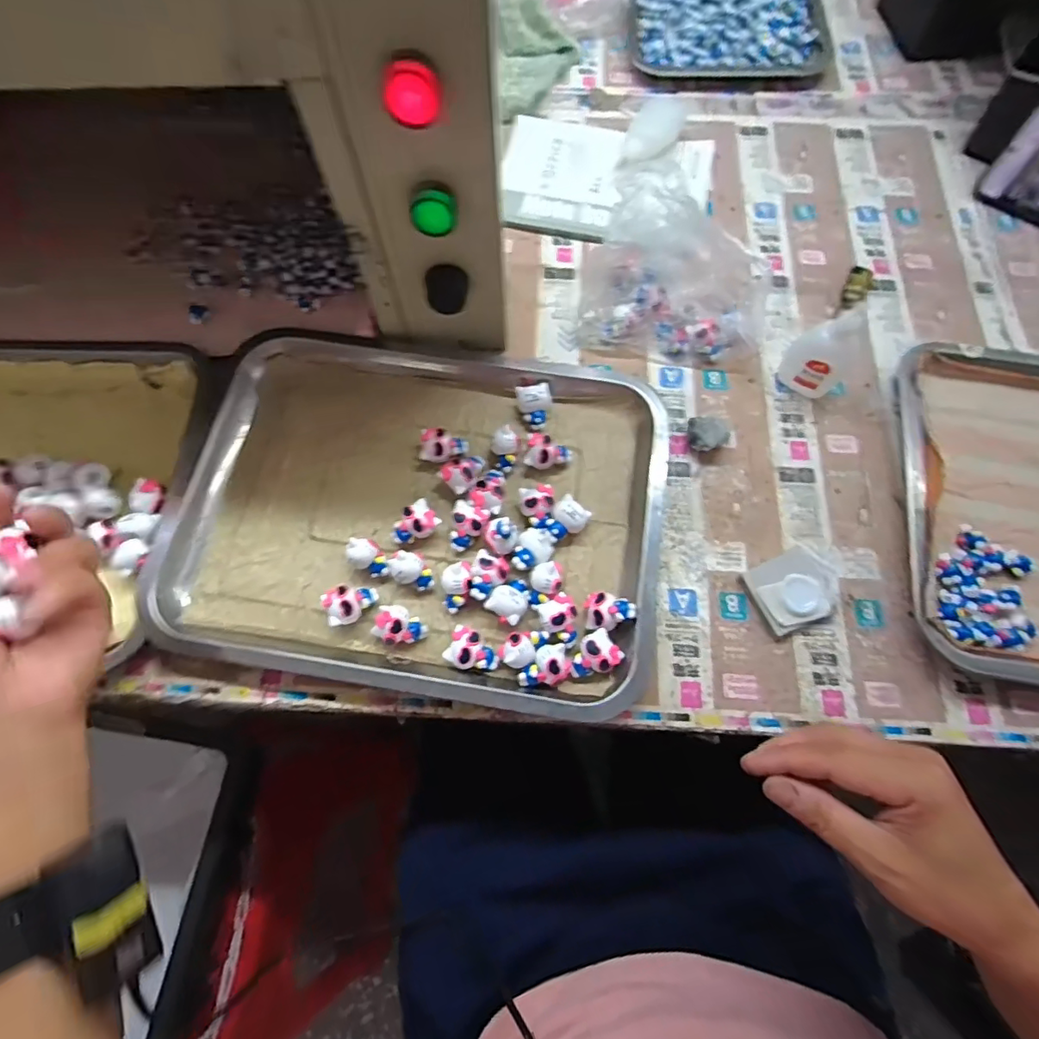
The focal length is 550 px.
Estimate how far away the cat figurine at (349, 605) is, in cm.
39.0
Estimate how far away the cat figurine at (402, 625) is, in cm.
37.8
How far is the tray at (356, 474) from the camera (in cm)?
41.3
